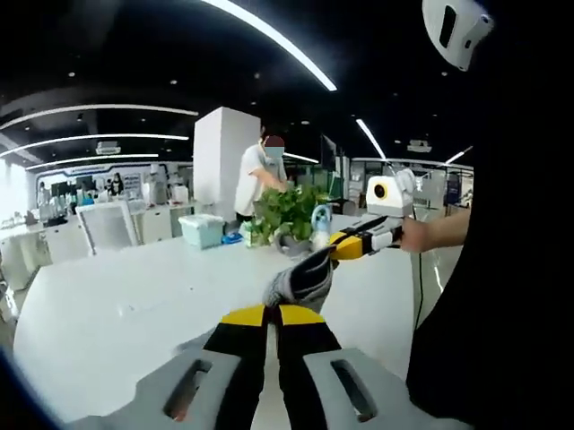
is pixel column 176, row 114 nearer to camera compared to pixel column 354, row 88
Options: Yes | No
No
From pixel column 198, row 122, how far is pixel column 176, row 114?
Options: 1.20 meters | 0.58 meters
0.58 meters
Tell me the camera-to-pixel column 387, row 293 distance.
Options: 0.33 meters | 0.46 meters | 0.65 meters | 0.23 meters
0.46 meters
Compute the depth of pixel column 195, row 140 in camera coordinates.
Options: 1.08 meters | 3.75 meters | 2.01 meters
3.75 meters
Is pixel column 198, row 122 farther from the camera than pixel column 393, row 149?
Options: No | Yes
No
